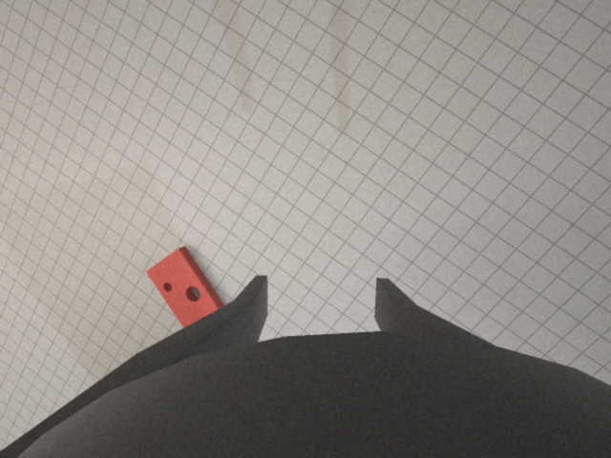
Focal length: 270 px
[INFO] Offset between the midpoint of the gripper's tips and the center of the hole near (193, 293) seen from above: 0.111 m
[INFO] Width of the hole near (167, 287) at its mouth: 0.008 m
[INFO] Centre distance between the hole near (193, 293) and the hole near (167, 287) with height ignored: 0.022 m
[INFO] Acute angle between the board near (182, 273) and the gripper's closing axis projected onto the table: 56°
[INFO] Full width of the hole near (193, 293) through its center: 0.013 m
